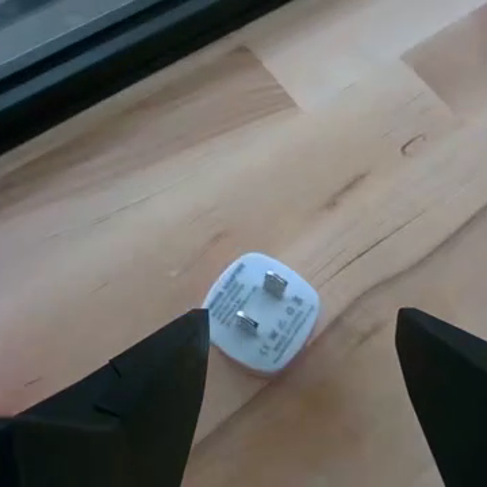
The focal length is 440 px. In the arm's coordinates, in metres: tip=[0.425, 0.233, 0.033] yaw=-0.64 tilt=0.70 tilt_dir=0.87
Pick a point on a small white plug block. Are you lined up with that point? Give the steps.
Small white plug block: pixel (261, 314)
Spot straight below the gripper: (301, 330)
Gap right in the picture ≈ -0.011 m
Gap up in the picture ≈ 0.004 m
Picture right, in the arm's axes = (cos(yaw), sin(yaw)) = (cos(-0.64), sin(-0.64)) = (0.802, -0.597)
Picture up, in the arm's axes = (-sin(yaw), cos(yaw)) = (0.597, 0.802)
Move = gap right * picture right + gap up * picture up = -0.011 * (0.802, -0.597) + 0.004 * (0.597, 0.802) = (-0.006, 0.010) m
New position = tip + move = (0.425, 0.233) + (-0.006, 0.010) = (0.419, 0.243) m
Length of the move = sqrt((-0.006)^2 + 0.010^2) = 0.012 m
Lined up (within 0.02 m)? 0.012 < 0.02, so yes
